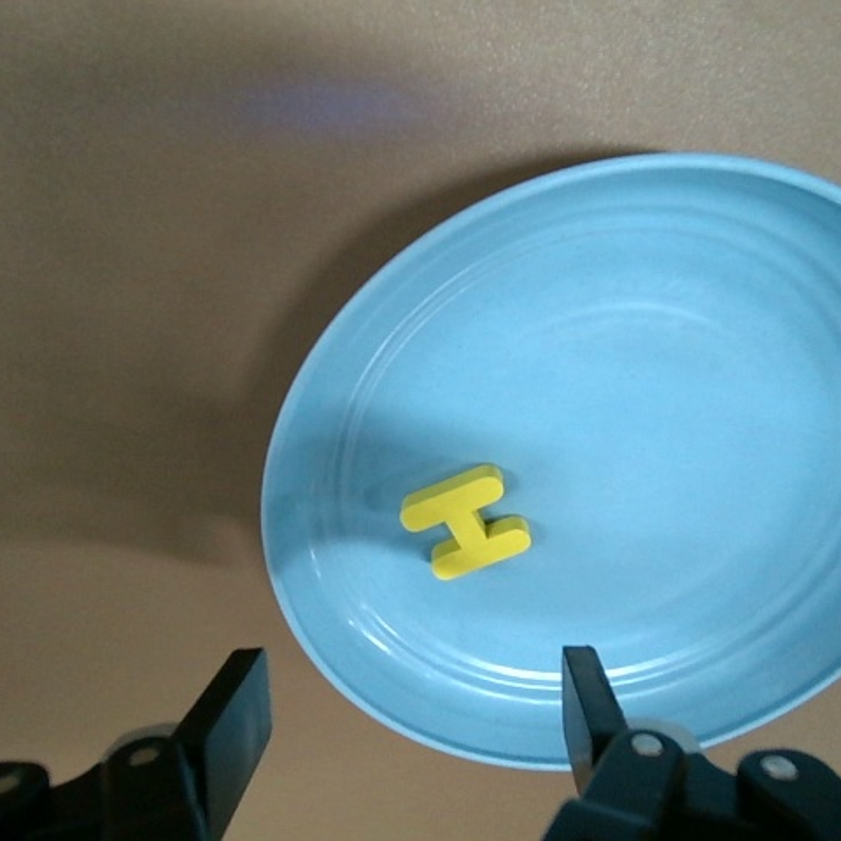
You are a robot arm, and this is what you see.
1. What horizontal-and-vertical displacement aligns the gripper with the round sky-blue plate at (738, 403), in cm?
right: 9.1 cm / up: 6.1 cm
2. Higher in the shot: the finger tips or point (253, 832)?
the finger tips
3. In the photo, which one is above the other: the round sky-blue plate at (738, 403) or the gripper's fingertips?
the round sky-blue plate at (738, 403)
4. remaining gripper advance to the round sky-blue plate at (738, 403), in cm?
3.6 cm
